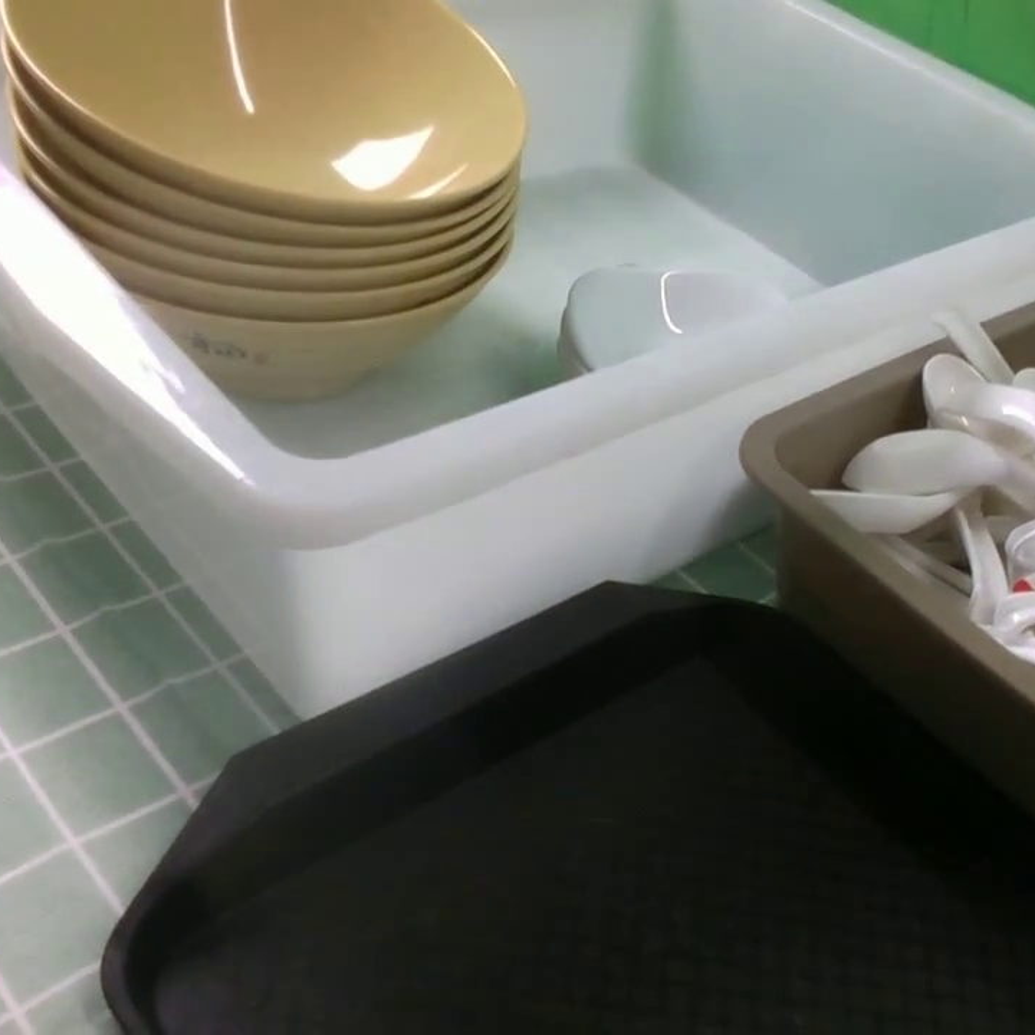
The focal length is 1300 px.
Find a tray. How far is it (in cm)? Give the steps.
Position in the image: (621, 831)
Endpoints: (200, 809), (1012, 809)
Apparent size = 1012 - 200 = 812 px
Physical size ~ 29.7 cm
Depth = focal length * physical size / apparent size = 1300 * 29.7 / 812 = 47.5 cm
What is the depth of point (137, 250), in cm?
52.0
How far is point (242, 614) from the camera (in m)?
0.492
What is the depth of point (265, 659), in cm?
49.6
